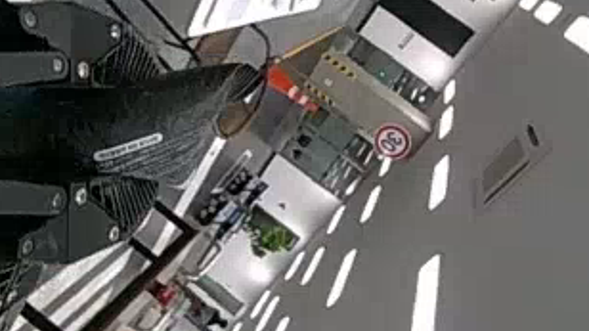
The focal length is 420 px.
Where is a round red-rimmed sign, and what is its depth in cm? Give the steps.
Pixel: (392, 138)
Endpoints: (375, 141), (410, 141)
Apparent size = 410 - 375 = 35 px
Physical size ≈ 41.1 cm
Distance from the camera = focal length * physical size / apparent size = 420 * 41.1 / 35 = 493.2 cm
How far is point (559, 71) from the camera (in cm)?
449.9
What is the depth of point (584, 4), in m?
5.287
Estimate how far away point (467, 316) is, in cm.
299.7
